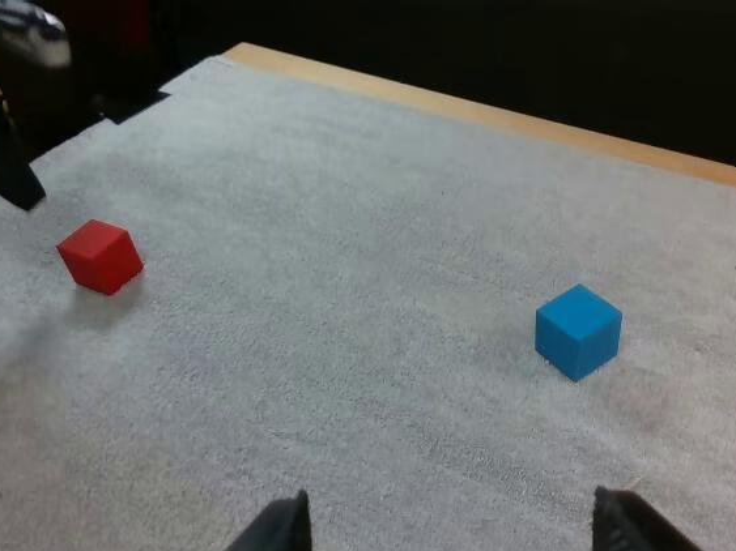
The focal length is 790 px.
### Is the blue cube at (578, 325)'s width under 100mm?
Yes

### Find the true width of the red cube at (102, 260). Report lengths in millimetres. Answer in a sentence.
Measured across, the red cube at (102, 260) comes to 53mm.

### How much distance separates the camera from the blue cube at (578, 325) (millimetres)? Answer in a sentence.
Seen from the camera, the blue cube at (578, 325) lies at a depth of 516mm.

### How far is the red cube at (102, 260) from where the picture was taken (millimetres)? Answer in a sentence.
The red cube at (102, 260) appears at a camera distance of 615mm.

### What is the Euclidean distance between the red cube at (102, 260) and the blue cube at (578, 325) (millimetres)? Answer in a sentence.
In the real scene, the red cube at (102, 260) and the blue cube at (578, 325) are separated by 362mm, point to point.

